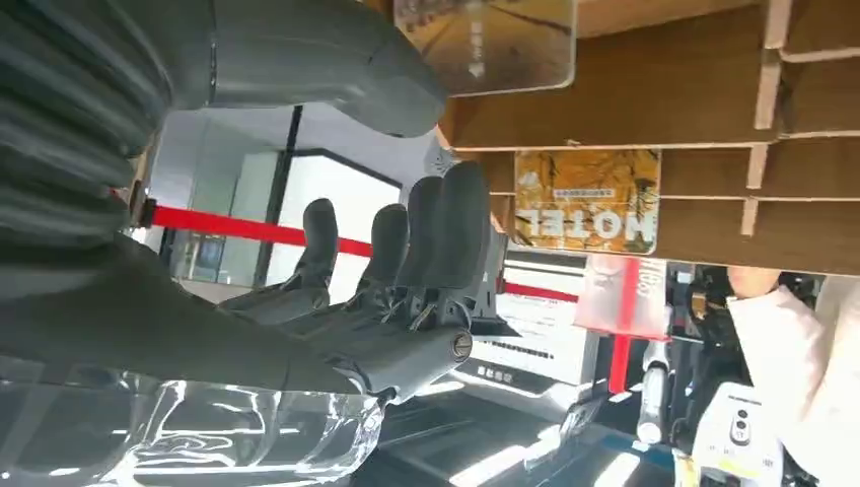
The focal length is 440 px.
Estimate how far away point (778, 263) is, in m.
0.153
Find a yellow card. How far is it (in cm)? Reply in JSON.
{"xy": [586, 201], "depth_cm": 16.7}
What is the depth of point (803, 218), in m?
0.151
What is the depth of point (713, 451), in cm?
157.5
